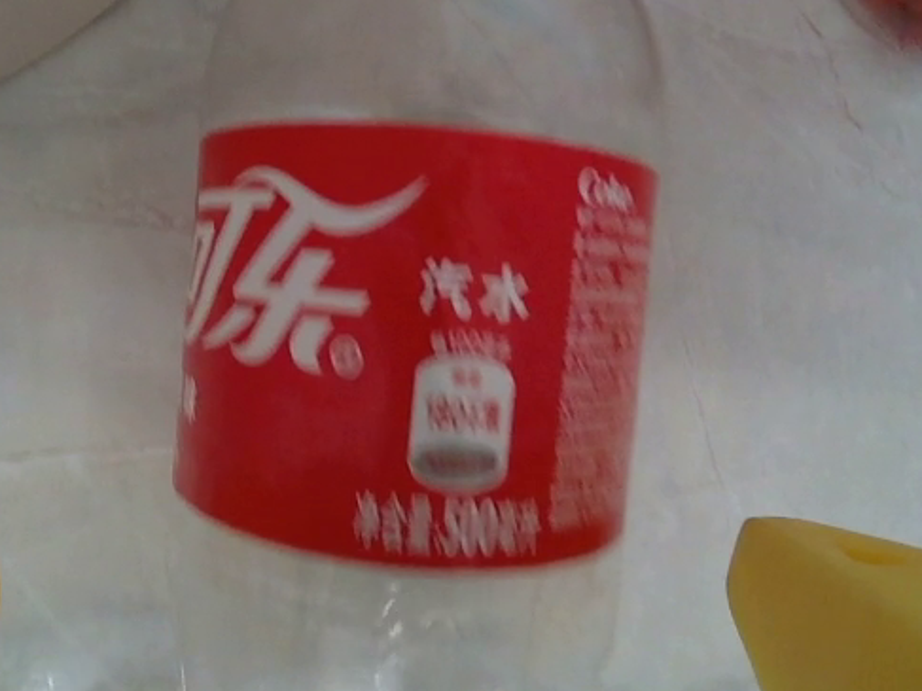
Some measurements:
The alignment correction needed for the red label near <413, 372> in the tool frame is 0.2 in to the right and 1.2 in up.
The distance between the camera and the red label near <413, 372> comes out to 2.9 in.
